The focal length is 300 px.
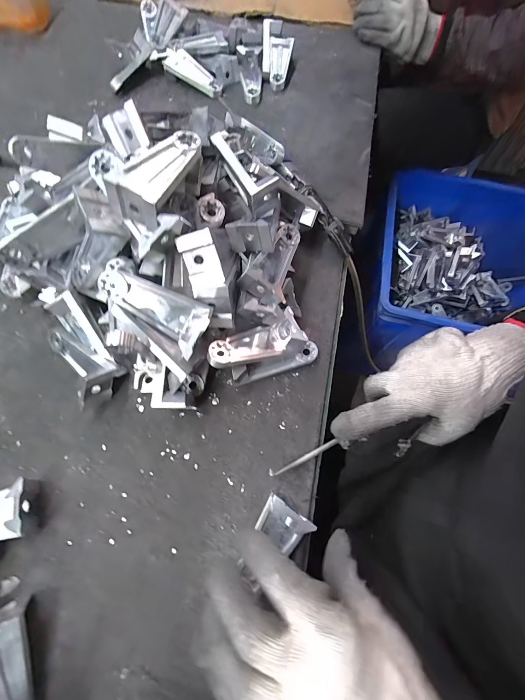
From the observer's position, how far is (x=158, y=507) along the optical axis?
0.921ft

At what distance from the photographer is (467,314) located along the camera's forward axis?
801 millimetres

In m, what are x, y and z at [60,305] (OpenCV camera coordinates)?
(-0.198, -0.044, 0.294)

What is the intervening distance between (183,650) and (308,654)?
13.5 centimetres

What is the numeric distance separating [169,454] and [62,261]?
8.94 inches

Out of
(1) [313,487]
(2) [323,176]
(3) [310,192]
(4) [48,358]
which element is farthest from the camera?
(2) [323,176]

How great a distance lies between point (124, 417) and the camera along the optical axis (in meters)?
0.309

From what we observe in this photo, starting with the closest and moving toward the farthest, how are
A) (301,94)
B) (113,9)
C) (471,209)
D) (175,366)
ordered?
(175,366), (301,94), (113,9), (471,209)

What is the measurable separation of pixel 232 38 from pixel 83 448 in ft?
2.161

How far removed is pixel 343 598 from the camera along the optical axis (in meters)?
0.214

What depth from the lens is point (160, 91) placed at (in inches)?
19.26

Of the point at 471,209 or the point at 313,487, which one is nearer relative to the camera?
the point at 313,487

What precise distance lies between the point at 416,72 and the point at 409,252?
0.354m

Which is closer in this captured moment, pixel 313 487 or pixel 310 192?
pixel 313 487

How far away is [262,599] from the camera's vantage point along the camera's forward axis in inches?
7.81

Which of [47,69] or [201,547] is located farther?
[47,69]

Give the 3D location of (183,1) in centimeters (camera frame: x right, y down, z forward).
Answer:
(-15.1, -66.4, 57.0)

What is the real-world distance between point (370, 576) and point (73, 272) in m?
0.448

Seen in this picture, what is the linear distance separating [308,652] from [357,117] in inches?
25.24

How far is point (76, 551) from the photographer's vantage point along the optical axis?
0.267m

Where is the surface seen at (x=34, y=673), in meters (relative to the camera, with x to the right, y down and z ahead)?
(-0.178, 0.252, 0.233)

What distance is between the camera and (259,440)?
306mm

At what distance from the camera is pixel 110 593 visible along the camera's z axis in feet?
0.846
